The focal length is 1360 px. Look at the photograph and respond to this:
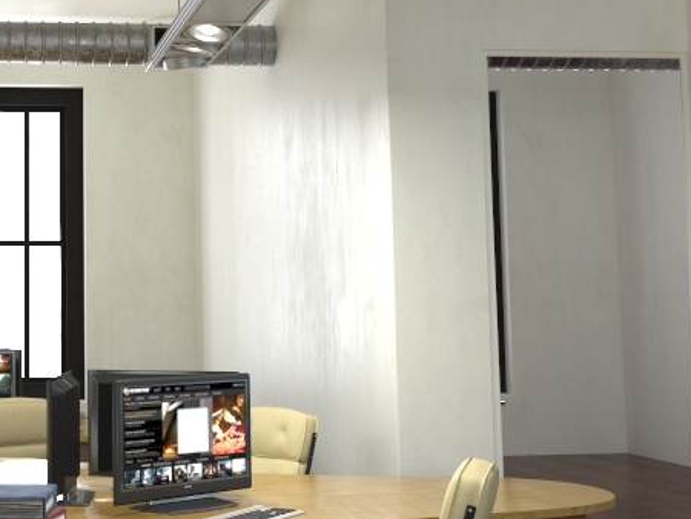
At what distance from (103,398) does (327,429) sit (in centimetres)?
285

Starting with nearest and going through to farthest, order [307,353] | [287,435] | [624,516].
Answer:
[287,435] < [307,353] < [624,516]

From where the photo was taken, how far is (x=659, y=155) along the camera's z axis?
14644 mm

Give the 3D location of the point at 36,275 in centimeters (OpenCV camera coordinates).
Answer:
(-498, 28, 2160)

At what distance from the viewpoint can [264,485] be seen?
21.6ft

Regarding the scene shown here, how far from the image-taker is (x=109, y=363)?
14.1m

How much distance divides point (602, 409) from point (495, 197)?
254 centimetres

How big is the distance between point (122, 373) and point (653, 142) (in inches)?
372

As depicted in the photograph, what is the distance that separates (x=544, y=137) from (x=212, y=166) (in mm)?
4091

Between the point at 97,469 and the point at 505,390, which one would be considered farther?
the point at 505,390

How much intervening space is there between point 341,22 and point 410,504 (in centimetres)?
364

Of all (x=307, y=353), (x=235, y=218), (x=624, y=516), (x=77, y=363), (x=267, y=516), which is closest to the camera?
(x=267, y=516)

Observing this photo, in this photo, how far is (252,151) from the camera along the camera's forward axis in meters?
11.4

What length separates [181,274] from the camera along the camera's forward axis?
46.9 feet

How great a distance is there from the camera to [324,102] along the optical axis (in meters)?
9.04

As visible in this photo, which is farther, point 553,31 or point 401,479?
point 553,31

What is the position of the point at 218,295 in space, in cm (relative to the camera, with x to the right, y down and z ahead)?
(-121, 34, 1297)

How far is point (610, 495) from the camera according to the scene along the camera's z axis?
6.40 m

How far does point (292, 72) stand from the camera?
9.92 meters

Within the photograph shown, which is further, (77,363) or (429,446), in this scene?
(77,363)

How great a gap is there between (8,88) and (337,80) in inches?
252

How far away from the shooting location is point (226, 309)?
12.6m

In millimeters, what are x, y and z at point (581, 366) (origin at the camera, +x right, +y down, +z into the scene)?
(2490, 1134, 15407)
